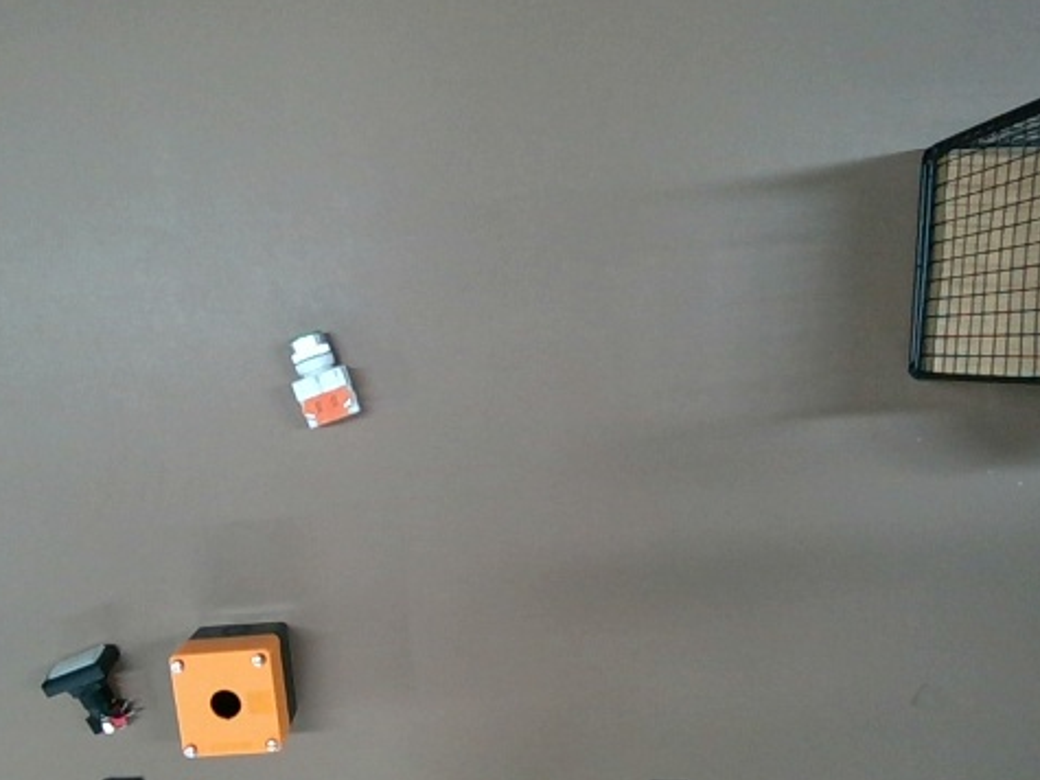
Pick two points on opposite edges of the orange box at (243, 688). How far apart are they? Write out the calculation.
Physical size ≈ 8.2 cm
Endpoints: (174, 696), (292, 684)
Size in pixels = sqrt((292 - 174)^2 + (696 - 684)^2) = 119 px
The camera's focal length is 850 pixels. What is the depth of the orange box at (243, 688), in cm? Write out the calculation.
Depth = focal length * physical size / size in pixels = 850 * 8.2 / 119 = 58.6 cm
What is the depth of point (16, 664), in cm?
65.8
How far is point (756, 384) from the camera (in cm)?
61.6
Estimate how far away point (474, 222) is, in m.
0.60
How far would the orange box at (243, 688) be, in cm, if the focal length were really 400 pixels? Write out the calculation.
Depth = focal length * physical size / size in pixels = 400 * 8.2 / 119 = 27.6 cm
